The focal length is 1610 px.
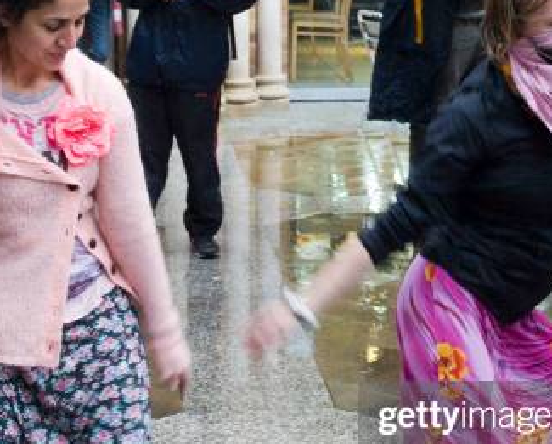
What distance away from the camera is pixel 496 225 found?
370 centimetres

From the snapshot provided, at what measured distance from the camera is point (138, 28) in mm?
8033

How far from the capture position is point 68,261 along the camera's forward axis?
11.6 feet

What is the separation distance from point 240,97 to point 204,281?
6.19 m

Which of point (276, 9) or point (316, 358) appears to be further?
point (276, 9)

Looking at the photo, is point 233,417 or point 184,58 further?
point 184,58

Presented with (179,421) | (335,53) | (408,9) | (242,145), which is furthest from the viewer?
(335,53)

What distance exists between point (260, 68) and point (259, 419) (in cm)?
869

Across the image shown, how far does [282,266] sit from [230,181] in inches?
96.6

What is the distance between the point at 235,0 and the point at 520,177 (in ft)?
14.4

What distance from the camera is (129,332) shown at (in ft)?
12.0

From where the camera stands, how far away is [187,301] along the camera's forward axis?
7.19m

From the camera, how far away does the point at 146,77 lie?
7.98 m

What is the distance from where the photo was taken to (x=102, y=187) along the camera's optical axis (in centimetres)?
360

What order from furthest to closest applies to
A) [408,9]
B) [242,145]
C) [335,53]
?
[335,53] > [242,145] > [408,9]

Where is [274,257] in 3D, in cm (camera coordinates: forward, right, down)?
(811, -1, 18)

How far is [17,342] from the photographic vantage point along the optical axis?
348 centimetres

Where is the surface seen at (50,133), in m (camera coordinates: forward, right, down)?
(3.50, -0.49, -0.19)

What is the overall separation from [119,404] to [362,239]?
0.65 meters

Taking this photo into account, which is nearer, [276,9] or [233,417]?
[233,417]

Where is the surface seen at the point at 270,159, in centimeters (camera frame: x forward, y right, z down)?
(1123, -4, -44)

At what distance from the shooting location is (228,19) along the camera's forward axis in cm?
810

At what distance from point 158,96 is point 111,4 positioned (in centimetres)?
428
